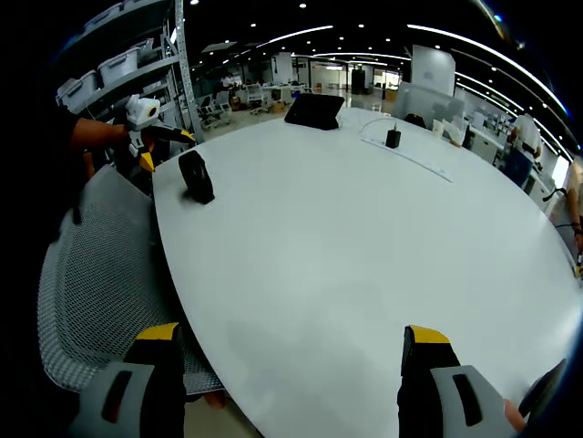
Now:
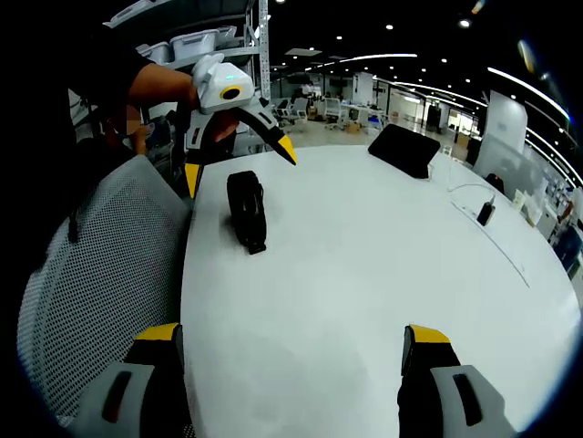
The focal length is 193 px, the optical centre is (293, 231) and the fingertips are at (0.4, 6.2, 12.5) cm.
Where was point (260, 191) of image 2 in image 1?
[204, 163]
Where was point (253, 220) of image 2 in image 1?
[202, 182]
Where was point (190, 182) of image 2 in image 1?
[149, 164]
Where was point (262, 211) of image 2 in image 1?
[207, 175]
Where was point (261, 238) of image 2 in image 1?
[210, 193]
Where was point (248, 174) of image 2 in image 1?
[192, 153]
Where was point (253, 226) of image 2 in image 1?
[203, 185]
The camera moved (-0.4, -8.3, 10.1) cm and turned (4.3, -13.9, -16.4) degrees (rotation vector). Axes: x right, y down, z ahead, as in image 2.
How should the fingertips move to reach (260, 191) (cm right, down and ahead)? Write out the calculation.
Same point in image 1: (204, 163)
Lens distortion: too large to triangulate
Estimated depth ≈ 26.7 cm
Right of the camera ≈ -4.6 cm
Down from the camera ≈ -5.7 cm
Offset = (right, down, depth) - fingertips = (-4.6, -5.7, 26.7) - (0.4, 6.2, 12.5) = (-5.0, -11.9, 14.2) cm
Would closing now pinch that exact spot? no
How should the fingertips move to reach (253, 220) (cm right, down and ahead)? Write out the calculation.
Same point in image 1: (202, 182)
Lens distortion: too large to triangulate
Estimated depth ≈ 25.1 cm
Right of the camera = (x - centre x) · depth / focal length = (253 - 293) · 25.1 / 193 = -5.2 cm
Down from the camera = (y - centre y) · depth / focal length = (220 - 231) · 25.1 / 193 = -1.4 cm
Offset = (right, down, depth) - fingertips = (-5.2, -1.4, 25.1) - (0.4, 6.2, 12.5) = (-5.6, -7.6, 12.6) cm
Would closing now pinch that exact spot? no
